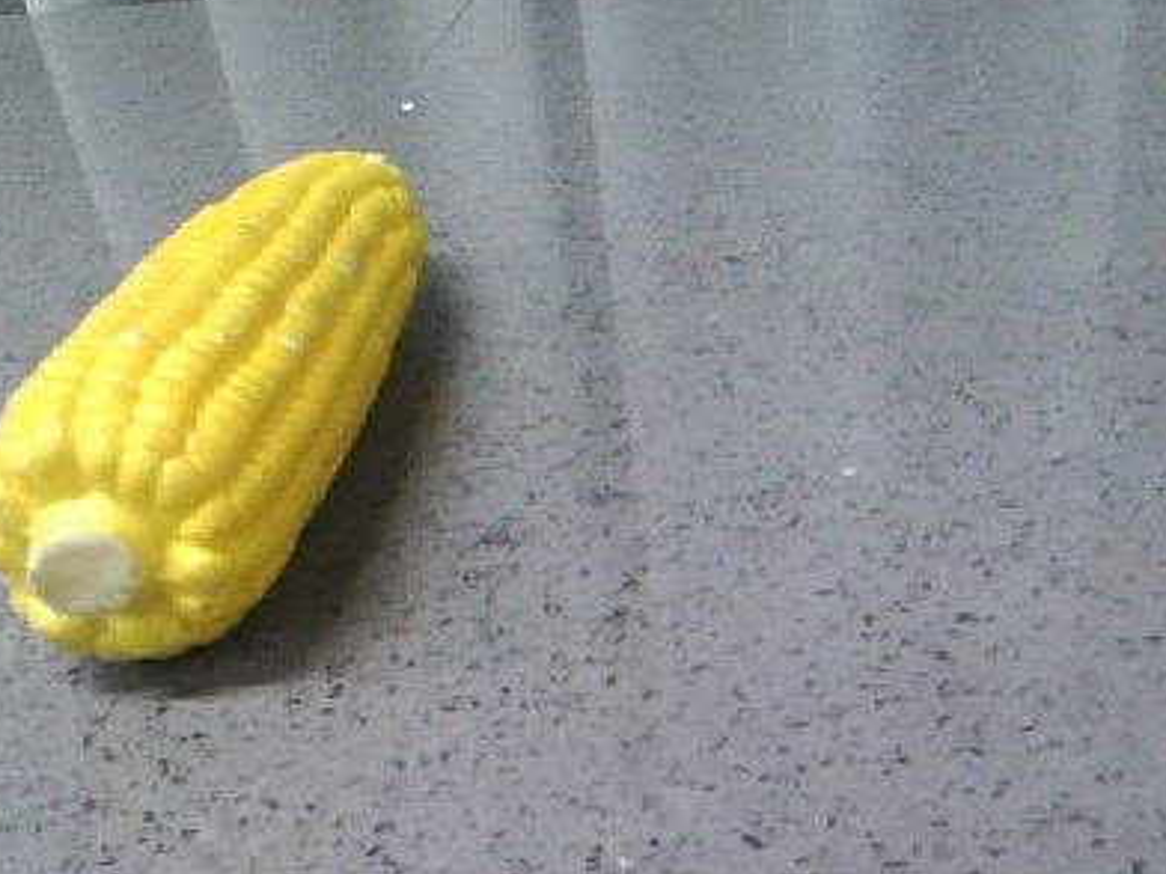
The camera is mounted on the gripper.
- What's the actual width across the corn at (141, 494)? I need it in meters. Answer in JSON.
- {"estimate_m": 0.050}
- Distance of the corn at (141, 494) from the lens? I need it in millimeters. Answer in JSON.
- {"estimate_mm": 214}
